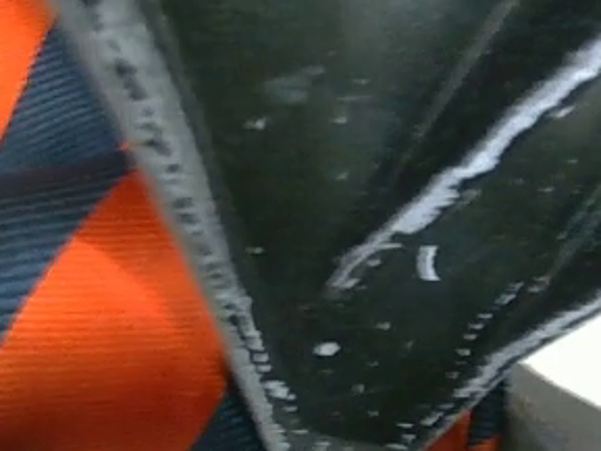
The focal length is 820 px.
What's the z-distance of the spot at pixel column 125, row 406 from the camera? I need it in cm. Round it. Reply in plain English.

Approximately 9cm.

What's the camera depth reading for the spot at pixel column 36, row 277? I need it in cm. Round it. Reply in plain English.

Roughly 9cm.

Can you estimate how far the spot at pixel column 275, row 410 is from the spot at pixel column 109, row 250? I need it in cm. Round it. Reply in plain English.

Just about 3cm.

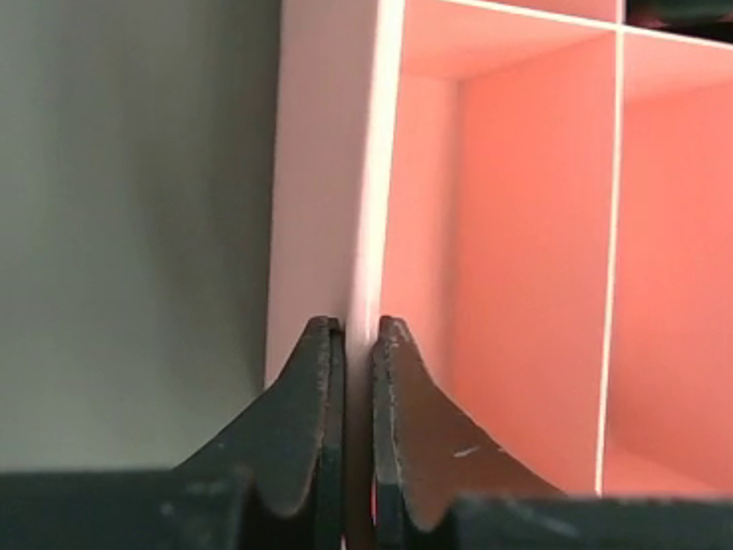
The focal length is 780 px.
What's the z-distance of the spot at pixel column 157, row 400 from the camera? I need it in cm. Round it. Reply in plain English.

Approximately 19cm.

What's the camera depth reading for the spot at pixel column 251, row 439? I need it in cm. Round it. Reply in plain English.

Roughly 9cm.

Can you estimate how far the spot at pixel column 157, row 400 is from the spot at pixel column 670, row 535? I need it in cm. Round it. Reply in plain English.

Just about 18cm.

